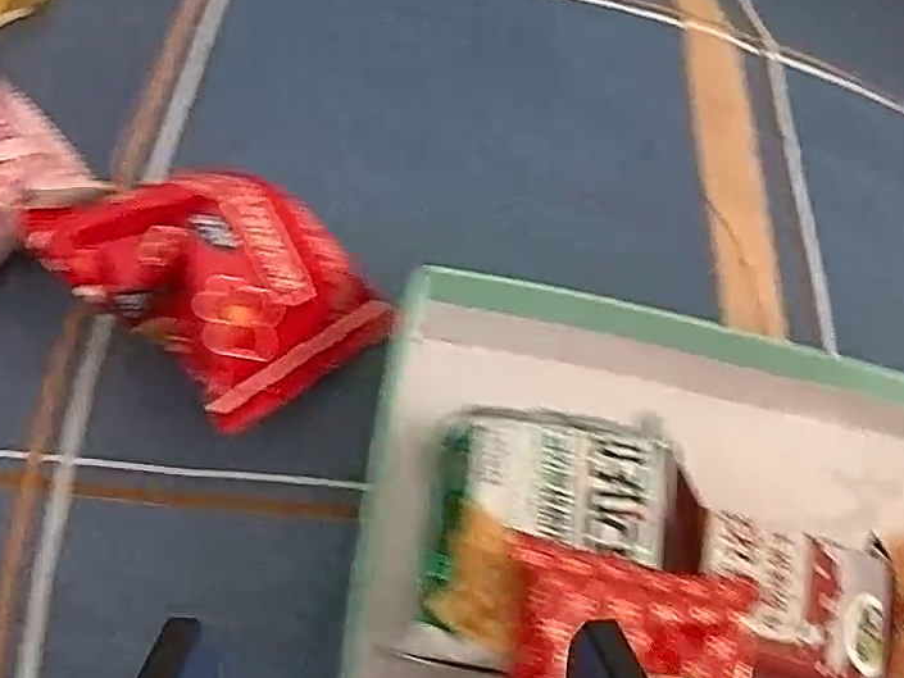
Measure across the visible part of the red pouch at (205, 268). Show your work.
True size ≈ 5.2 cm
Edge pixels: (144, 334), (282, 187)
Size in pixels = √((282 − 144)² + (334 − 187)²) = 202 px
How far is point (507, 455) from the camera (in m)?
0.182
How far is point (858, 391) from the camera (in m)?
0.217
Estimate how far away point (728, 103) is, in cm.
28.3
